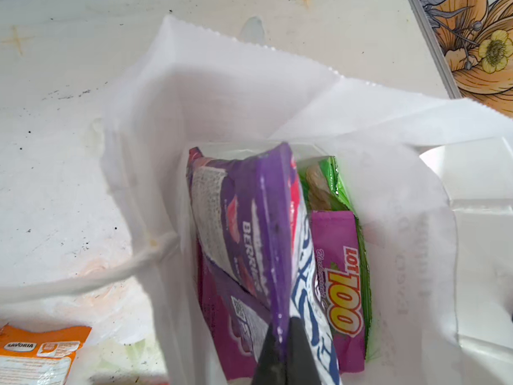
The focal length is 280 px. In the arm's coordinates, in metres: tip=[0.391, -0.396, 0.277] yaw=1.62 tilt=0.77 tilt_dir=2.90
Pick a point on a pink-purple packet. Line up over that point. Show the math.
Pink-purple packet: at (340, 295)
Where the gripper would land: (223, 279)
Gap right in the image ≈ 0.088 m
Gap up in the image ≈ -0.005 m
Image right, in the arm's axes = (cos(yaw), sin(yaw)) = (cos(1.62), sin(1.62)) = (-0.049, 0.999)
Image up, in the arm's axes = (-sin(yaw), cos(yaw)) = (-0.999, -0.049)
Move = gap right · image right + gap up · image up = 0.088 · (-0.049, 0.999) + (-0.005) · (-0.999, -0.049) = (0.001, 0.088) m
New position = tip + move = (0.391, -0.396) + (0.001, 0.088) = (0.392, -0.308) m
Distance to move = √(0.001² + 0.088²) = 0.088 m
Lined up before the move (within 0.02 m)? 0.088 ≥ 0.02, so no
